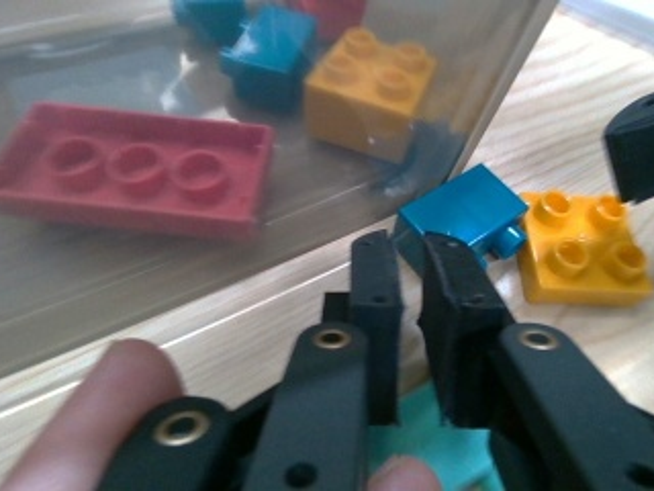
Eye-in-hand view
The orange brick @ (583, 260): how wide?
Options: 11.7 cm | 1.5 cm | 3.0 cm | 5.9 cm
3.0 cm
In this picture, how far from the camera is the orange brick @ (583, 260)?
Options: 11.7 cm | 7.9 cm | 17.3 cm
11.7 cm
